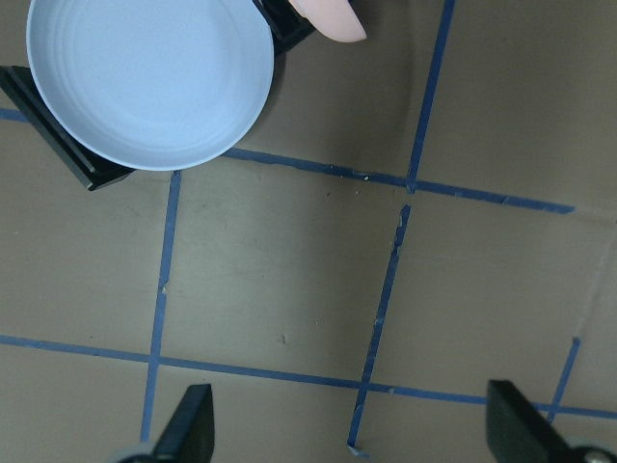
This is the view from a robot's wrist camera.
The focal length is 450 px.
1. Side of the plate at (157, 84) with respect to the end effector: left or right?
left
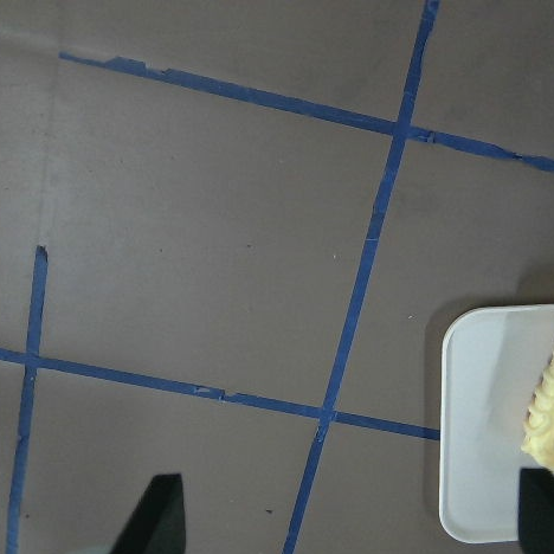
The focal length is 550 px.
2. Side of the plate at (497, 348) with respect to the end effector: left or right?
right
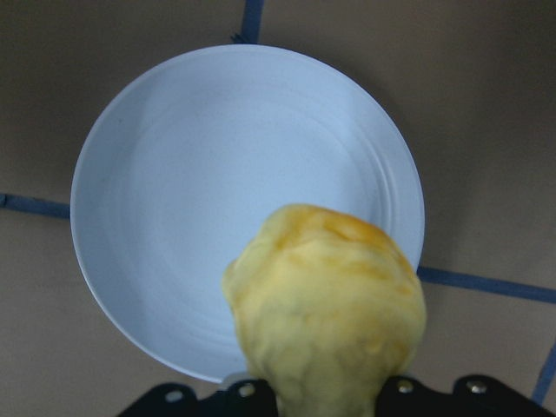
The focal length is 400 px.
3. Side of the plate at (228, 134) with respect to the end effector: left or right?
left
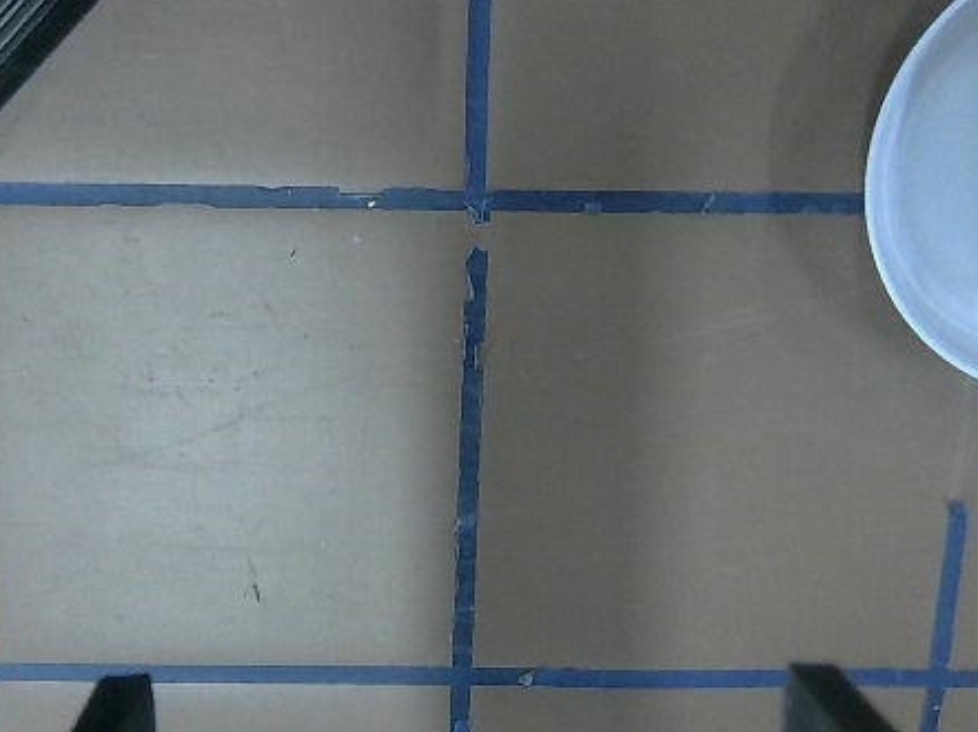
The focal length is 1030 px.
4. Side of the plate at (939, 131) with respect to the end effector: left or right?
right
